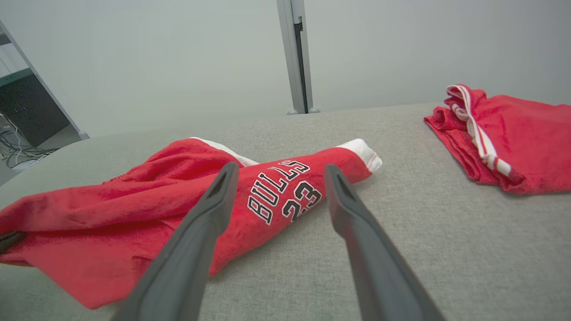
(1) How far apart, point to point, are pixel (418, 130) and pixel (88, 135)?
a) 180.2 centimeters b) 123.7 centimeters
Solution: b
(2) How far from pixel (235, 142) is pixel (179, 199)?
a) 8.8 centimeters b) 18.8 centimeters
Solution: b
(3) Which is closer: pixel (418, 130), pixel (197, 100)?
a) pixel (197, 100) b) pixel (418, 130)
Solution: b
